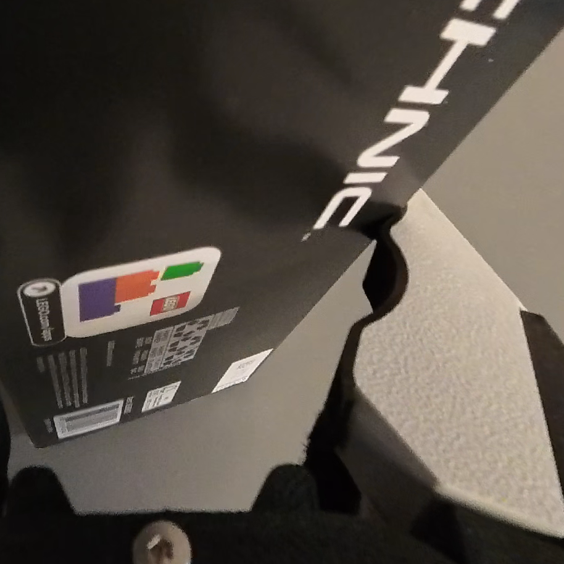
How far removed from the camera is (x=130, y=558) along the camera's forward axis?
0.173ft

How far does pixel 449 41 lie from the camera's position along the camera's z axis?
0.069m

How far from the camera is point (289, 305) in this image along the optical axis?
0.134 metres

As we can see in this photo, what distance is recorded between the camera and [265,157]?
0.074 meters

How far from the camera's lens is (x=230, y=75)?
0.057 metres

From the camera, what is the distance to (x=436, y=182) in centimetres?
28.8

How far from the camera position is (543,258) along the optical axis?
0.280 m

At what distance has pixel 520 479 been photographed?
0.238ft

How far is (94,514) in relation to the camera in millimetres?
55
